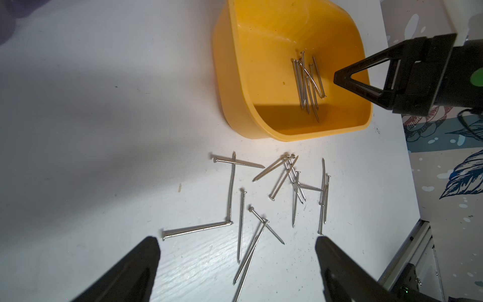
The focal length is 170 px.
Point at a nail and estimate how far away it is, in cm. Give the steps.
Pixel: (171, 233)
Endpoints: (161, 236), (225, 221)
Size in the image = sqrt((225 - 161)^2 + (236 - 221)^2) = 66 px
Real size ≈ 6.4 cm
Depth = focal length * real size / size in the image = 170 * 6.4 / 66 = 16.5 cm
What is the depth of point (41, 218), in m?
0.12
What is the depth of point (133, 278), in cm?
7.4
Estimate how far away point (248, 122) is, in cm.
15.4
